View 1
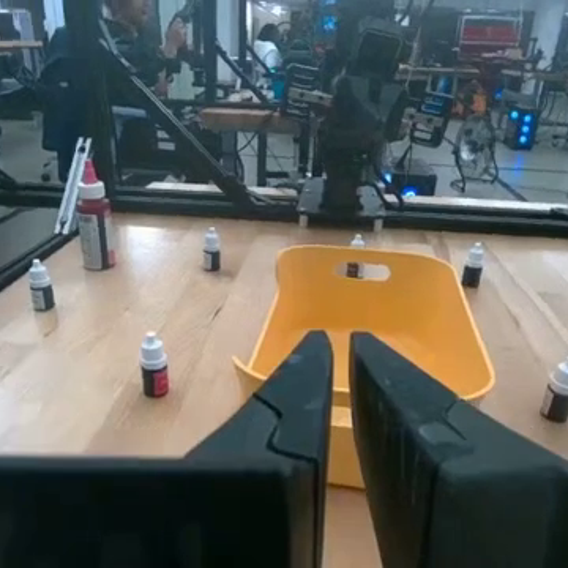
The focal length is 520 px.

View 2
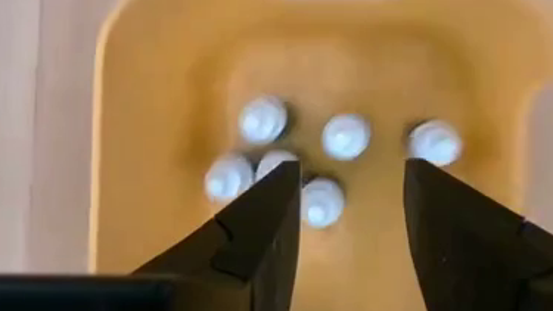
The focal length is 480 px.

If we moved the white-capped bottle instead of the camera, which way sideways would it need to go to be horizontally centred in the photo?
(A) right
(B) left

B

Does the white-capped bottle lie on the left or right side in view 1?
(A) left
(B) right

A

